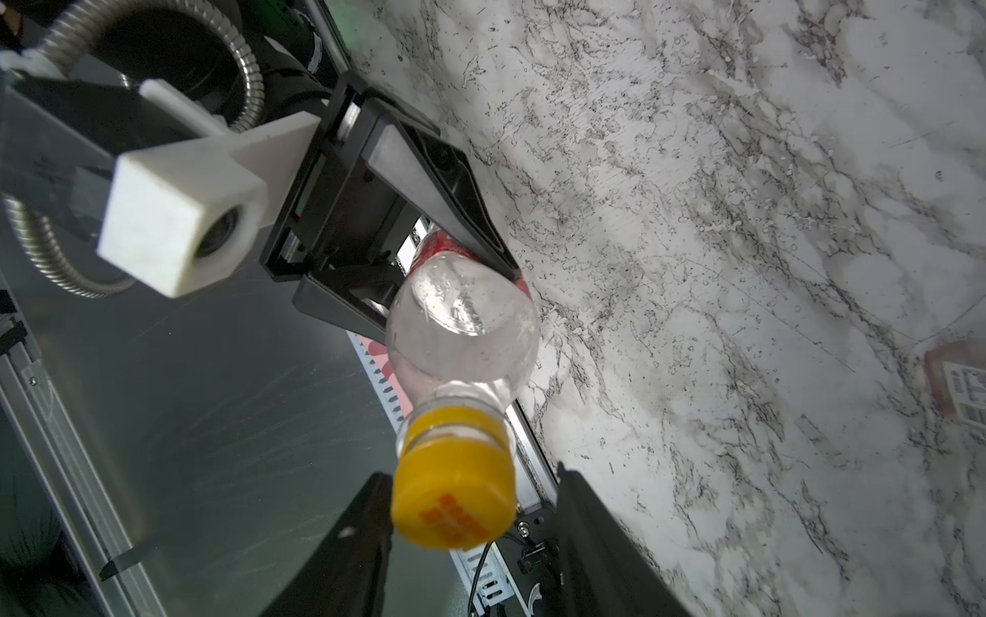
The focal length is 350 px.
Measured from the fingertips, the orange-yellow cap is 0.8 inches away.
